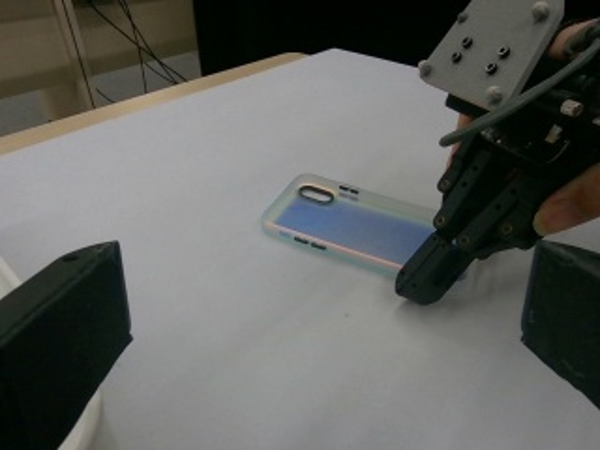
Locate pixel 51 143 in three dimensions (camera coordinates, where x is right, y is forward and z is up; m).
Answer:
(-0.249, 0.401, 0.082)

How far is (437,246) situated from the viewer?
0.226 metres

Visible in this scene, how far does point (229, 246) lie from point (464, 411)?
172 mm

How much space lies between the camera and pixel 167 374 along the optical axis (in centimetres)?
20.2

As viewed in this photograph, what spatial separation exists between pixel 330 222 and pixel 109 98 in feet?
5.795

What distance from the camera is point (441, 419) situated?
0.190 metres

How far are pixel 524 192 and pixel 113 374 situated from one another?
0.723 feet

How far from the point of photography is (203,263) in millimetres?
268

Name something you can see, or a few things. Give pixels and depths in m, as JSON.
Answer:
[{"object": "iridescent phone case", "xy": [355, 227], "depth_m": 0.304}]

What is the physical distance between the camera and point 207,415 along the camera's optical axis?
186mm

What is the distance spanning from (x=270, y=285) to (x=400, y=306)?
79 millimetres

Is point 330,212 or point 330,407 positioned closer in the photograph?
point 330,407

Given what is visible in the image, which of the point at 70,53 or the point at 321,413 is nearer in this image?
the point at 321,413

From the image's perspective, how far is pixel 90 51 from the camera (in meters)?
1.597

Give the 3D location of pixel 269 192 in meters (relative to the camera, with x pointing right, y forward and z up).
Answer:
(-0.026, 0.339, 0.027)

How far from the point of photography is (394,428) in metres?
0.185

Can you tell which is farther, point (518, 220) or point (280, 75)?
point (280, 75)

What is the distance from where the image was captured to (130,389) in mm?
195
